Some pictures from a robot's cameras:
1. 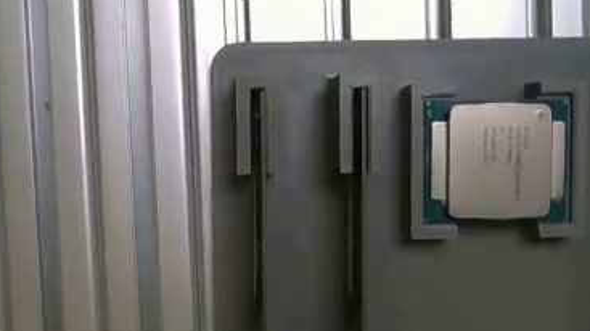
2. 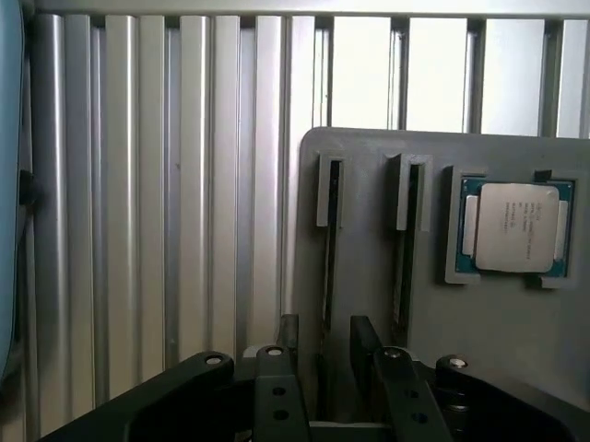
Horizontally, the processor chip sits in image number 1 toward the right.
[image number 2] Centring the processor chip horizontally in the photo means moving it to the left.
